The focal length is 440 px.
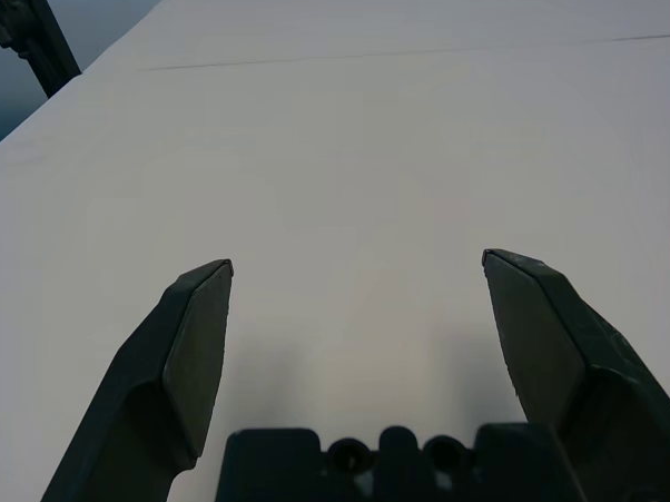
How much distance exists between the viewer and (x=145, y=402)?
0.247 ft

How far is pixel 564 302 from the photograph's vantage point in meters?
0.087

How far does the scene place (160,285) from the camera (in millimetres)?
203

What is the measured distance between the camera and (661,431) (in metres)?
0.062

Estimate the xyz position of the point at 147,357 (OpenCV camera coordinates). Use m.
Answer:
(-0.034, 0.019, 0.079)

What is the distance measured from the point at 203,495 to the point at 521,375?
101 millimetres

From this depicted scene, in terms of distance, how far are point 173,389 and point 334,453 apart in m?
0.034

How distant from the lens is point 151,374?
7.5cm

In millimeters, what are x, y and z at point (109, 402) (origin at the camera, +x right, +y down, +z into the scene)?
(-37, 25, 70)

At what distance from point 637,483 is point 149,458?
3.11 inches

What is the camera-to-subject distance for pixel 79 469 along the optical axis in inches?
2.38

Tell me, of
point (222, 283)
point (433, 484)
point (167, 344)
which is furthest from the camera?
point (222, 283)

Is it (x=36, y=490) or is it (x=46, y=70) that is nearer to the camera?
(x=36, y=490)

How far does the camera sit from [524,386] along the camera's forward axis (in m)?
0.097

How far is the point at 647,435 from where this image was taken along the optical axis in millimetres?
64

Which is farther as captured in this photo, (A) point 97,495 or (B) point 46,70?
(B) point 46,70

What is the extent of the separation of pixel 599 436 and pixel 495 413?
77mm

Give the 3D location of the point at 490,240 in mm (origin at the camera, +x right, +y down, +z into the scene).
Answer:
(75, -5, 212)

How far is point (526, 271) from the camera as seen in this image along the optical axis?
100 millimetres

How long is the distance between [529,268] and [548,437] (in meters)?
0.048

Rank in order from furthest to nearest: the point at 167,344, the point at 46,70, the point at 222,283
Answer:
1. the point at 46,70
2. the point at 222,283
3. the point at 167,344

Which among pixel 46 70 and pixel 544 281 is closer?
pixel 544 281
